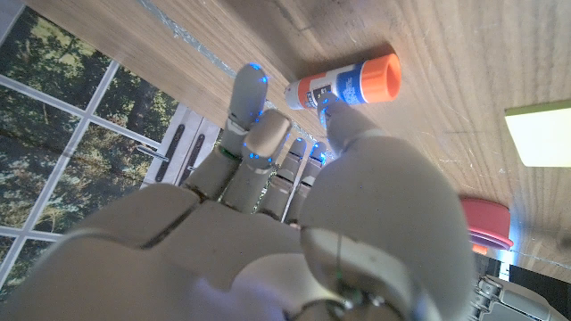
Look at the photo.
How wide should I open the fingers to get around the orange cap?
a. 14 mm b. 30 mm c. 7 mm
b

